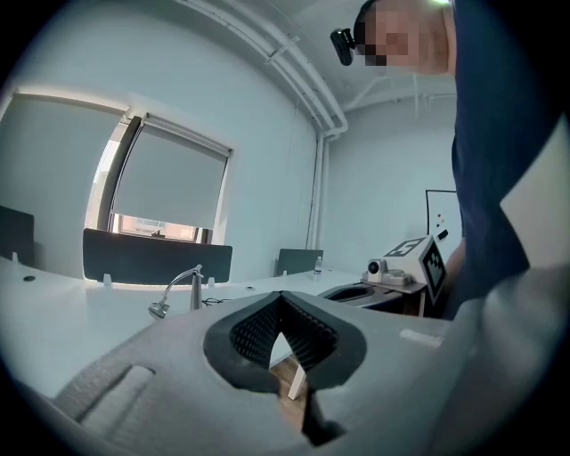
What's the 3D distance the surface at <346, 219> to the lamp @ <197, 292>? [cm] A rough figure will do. About 169 cm.
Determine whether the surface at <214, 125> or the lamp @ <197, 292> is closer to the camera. The lamp @ <197, 292>.
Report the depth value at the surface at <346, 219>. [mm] About 1614 mm.
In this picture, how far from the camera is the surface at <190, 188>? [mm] About 833 mm.
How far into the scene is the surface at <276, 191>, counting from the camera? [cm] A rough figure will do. About 122 cm.
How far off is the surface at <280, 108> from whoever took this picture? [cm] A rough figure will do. About 121 cm.
